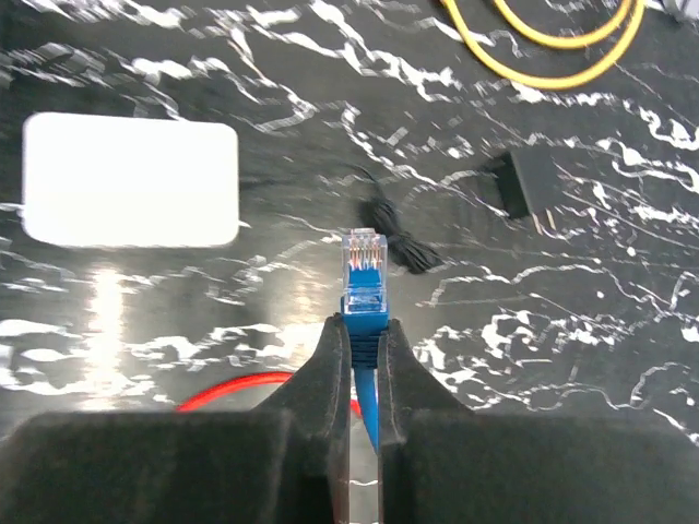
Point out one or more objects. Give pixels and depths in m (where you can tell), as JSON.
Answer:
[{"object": "black adapter", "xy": [521, 180], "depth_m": 0.325}, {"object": "plug", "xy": [365, 274], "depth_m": 0.130}, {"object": "yellow cable", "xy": [565, 83]}]

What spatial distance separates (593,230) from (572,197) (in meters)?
0.032

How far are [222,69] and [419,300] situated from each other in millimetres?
199

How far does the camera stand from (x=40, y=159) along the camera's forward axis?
25.4cm

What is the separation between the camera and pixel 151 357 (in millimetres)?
281

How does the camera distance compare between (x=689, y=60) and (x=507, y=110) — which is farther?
(x=689, y=60)

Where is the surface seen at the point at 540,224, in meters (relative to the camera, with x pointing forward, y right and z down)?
(0.354, 0.146, -0.029)

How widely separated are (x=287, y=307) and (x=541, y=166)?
0.663ft

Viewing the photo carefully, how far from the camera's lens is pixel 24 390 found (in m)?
0.264

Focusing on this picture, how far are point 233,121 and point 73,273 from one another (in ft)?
0.425

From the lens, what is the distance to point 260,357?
0.296m

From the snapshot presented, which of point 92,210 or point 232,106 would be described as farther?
point 232,106

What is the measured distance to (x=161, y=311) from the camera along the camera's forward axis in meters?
0.284

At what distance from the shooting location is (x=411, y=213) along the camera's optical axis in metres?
0.330

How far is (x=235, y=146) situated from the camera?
0.281 metres

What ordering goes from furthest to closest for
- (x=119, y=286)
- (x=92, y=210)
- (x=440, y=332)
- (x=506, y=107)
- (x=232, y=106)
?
(x=506, y=107), (x=440, y=332), (x=232, y=106), (x=119, y=286), (x=92, y=210)

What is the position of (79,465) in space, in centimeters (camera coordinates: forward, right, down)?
(3.3, -1.8, 1.4)

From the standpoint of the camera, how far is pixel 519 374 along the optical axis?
0.339 metres
